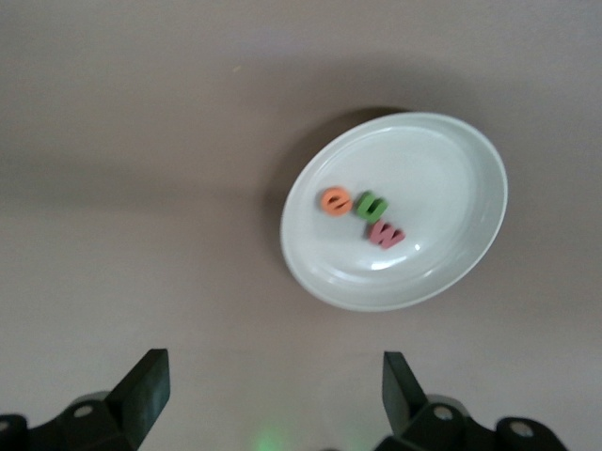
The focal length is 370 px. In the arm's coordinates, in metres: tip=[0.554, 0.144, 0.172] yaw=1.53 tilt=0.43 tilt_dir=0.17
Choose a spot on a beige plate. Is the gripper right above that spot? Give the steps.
Beige plate: at (451, 168)
Going straight down, the gripper lands at: (269, 192)
Gap right in the picture ≈ 0.158 m
Gap up in the picture ≈ 0.018 m
Picture right, in the arm's axes = (cos(yaw), sin(yaw)) = (cos(1.53), sin(1.53)) = (0.041, 0.999)
Picture up, in the arm's axes = (-sin(yaw), cos(yaw)) = (-0.999, 0.041)
Move = gap right × picture right + gap up × picture up = 0.158 × (0.041, 0.999) + 0.018 × (-0.999, 0.041) = (-0.012, 0.159) m
Target = tip + move = (0.554, 0.144) + (-0.012, 0.159) = (0.542, 0.303) m
Distance to move = √((-0.012)² + 0.159²) = 0.159 m
Lined up (within 0.02 m)? 0.159 ≥ 0.02, so no
